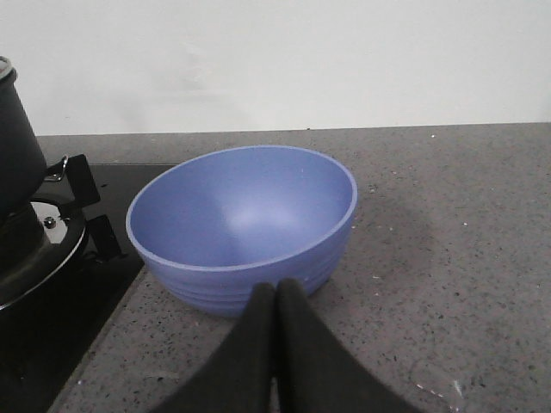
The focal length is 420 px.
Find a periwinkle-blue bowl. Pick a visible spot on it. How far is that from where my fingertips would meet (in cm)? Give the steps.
Where the fingertips would meet: at (281, 311), depth ≈ 11.7 cm
Periwinkle-blue bowl: at (232, 219), depth ≈ 34.6 cm
Ahead = object depth − fingertip depth = 34.6 − 11.7 = 22.9 cm
Right of the fingertips ≈ -3.8 cm
Down from the fingertips ≈ -1.3 cm
Straight-line distance = √(ahead² + right² + down²) = √(22.9² + (-3.8)² + (-1.3)²) = 23.2 cm
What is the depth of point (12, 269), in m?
0.326
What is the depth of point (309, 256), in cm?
22.0
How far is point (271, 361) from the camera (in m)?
0.080
